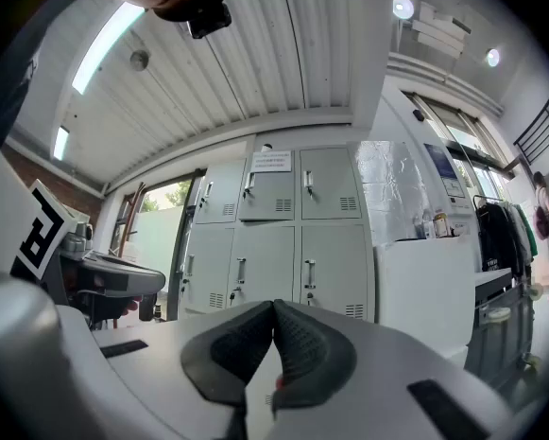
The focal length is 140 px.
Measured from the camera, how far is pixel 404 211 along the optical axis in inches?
23.14

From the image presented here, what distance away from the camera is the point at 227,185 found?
2.644 feet

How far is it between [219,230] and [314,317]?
27.32 inches

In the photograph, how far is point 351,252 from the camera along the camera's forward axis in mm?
522

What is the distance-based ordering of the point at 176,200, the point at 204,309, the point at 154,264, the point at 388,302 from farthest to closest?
the point at 176,200 → the point at 154,264 → the point at 204,309 → the point at 388,302

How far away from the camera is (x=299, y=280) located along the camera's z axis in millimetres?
530

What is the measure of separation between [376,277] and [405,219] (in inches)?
14.38

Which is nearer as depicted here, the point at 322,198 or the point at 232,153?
the point at 322,198

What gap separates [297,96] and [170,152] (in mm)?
1965

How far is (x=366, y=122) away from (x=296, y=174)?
4.504ft

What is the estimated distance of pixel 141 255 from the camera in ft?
6.268

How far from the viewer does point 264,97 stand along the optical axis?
55.60 inches

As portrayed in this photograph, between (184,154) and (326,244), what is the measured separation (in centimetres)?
236.2

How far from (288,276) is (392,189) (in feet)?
2.324

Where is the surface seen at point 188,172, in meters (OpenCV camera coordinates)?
(-1.434, -0.809, 2.158)

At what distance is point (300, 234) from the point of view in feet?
1.967

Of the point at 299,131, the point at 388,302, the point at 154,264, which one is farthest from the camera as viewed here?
the point at 154,264

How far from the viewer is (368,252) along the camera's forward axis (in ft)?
1.657

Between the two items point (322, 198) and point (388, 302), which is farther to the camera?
point (322, 198)

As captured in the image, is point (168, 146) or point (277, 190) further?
point (168, 146)

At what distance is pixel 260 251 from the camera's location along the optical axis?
61.0 centimetres

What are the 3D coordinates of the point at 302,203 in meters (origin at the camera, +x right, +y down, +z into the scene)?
(0.130, -0.074, 0.651)

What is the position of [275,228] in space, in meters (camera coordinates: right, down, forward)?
(0.004, 0.038, 0.636)
